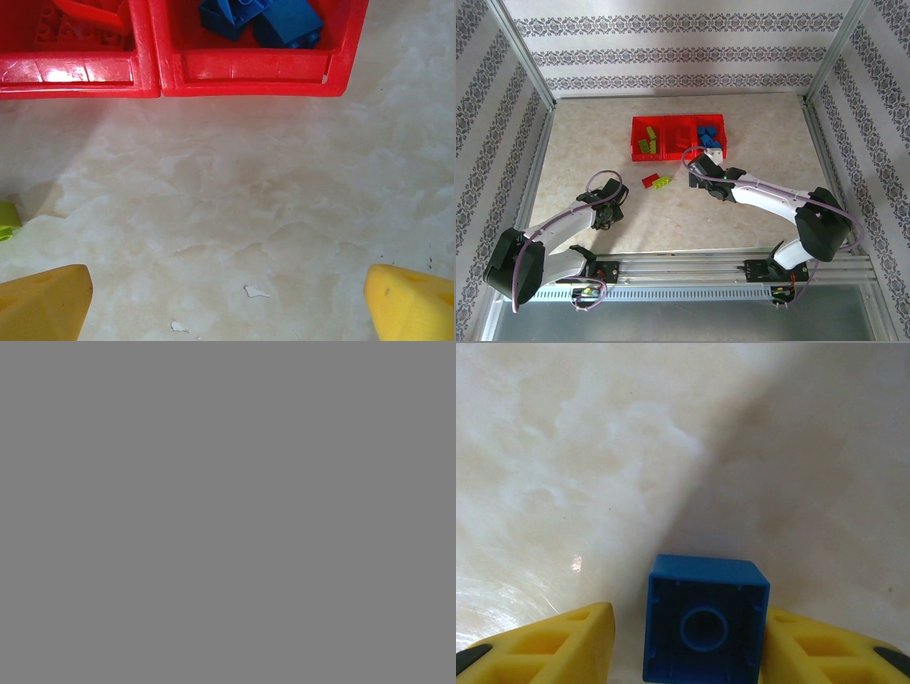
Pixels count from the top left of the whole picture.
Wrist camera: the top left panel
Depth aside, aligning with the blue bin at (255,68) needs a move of 0.018 meters to the right and 0.056 meters up.
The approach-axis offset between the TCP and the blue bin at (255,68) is 0.116 meters.
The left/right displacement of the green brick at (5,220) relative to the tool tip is 0.144 meters to the left.
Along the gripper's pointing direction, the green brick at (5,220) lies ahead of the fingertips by 0.080 meters.
